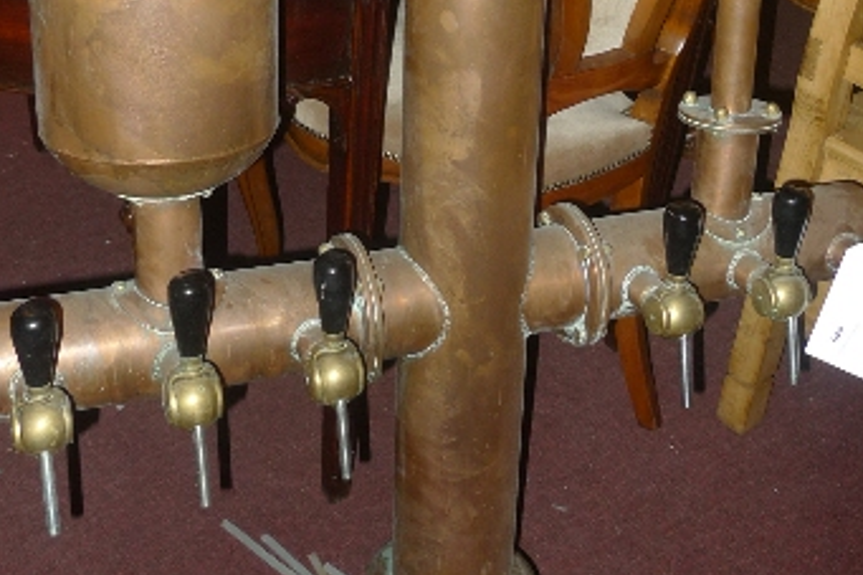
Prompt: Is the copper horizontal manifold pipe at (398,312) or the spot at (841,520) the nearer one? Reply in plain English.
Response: The copper horizontal manifold pipe at (398,312) is closer to the camera.

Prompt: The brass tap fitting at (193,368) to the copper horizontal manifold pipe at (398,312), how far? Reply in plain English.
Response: Roughly 19 cm in a straight line.

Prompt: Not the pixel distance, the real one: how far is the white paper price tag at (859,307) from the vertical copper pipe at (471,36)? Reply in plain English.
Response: ~45 cm

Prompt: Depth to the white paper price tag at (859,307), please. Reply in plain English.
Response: Roughly 137 cm.

